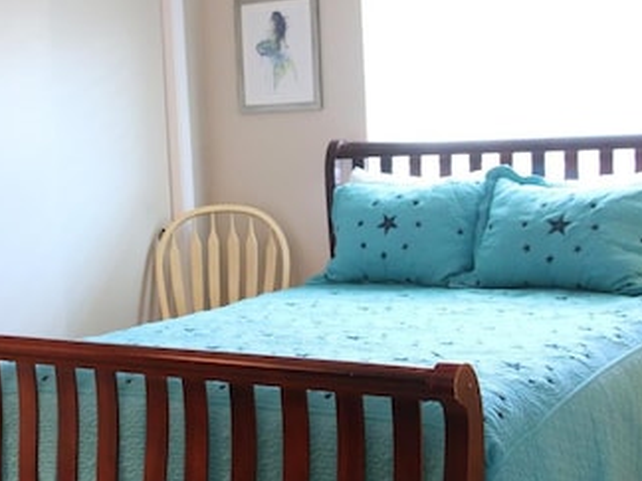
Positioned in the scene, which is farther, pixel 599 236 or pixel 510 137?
pixel 510 137

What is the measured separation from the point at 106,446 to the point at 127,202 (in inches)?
85.9

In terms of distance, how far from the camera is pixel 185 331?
2977 mm

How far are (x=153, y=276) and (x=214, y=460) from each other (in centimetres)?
236

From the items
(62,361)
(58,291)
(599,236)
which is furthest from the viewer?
(58,291)

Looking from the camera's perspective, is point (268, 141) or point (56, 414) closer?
point (56, 414)

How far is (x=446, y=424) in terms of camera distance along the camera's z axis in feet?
6.30

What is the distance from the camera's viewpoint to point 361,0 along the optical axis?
4.37m

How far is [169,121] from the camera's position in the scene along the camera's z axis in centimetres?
464

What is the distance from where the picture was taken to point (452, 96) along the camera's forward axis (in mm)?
4303

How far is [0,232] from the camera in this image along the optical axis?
12.5 feet

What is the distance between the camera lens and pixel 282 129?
15.1ft

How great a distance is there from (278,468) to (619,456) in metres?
0.80

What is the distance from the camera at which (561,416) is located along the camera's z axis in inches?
92.0

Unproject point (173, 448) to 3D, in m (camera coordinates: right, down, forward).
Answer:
(-0.29, 0.41, 2.31)

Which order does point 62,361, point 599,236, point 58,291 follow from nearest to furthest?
point 62,361 < point 599,236 < point 58,291

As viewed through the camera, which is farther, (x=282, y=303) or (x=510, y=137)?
(x=510, y=137)

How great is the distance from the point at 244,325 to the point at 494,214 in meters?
1.00

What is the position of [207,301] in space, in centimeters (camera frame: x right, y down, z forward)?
(-46, 25, 470)

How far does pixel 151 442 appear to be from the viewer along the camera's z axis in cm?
229

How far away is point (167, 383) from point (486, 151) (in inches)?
82.8

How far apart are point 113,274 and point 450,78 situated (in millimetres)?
1422

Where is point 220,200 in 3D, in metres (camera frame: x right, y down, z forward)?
(-0.41, -0.16, 4.79)
